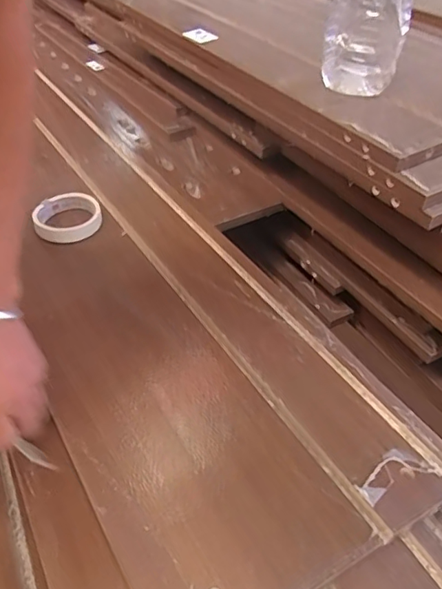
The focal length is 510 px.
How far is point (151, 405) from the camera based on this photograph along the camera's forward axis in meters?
0.486

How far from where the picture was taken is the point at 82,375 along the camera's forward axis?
51.0 centimetres

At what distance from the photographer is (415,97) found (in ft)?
2.411

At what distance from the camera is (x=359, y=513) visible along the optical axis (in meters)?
0.418

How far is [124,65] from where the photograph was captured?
3.876 feet

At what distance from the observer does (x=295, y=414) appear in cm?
48.8

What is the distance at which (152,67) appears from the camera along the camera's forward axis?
1097 millimetres

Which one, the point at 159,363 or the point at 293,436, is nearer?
the point at 293,436

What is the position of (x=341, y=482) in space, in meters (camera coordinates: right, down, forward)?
(0.104, 0.164, 0.440)

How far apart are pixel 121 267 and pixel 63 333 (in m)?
0.124

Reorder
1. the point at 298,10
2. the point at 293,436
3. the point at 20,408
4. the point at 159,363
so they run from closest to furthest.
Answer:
the point at 20,408 → the point at 293,436 → the point at 159,363 → the point at 298,10

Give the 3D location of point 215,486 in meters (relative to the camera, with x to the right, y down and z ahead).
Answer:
(-0.005, 0.168, 0.434)

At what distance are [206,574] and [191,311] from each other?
0.288 m

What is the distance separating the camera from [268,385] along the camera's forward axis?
1.670 ft

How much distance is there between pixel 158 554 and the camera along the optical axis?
38.4cm

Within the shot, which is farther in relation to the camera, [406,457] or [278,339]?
[278,339]

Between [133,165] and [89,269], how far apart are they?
0.259 m

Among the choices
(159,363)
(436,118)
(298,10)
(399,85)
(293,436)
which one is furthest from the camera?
(298,10)

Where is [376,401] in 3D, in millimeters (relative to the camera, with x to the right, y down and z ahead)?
(151, 105, 501)

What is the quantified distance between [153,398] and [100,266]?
22.0cm

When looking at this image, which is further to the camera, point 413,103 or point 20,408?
point 413,103

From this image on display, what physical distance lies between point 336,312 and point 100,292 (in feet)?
1.446

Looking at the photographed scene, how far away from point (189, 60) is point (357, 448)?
726 mm
